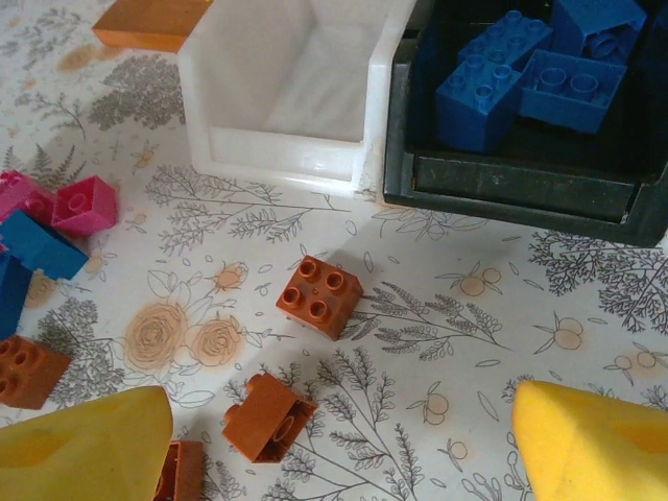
From the camera's viewpoint, the farther of the black tray @ (522, 188) and the spot at pixel (185, 67) is the spot at pixel (185, 67).
Depth-wise, the spot at pixel (556, 57) exceeds the spot at pixel (455, 172) by 3.4 cm.
Measured point to point, the spot at pixel (364, 255) and the black tray @ (522, 188) are 8.7 cm apart.
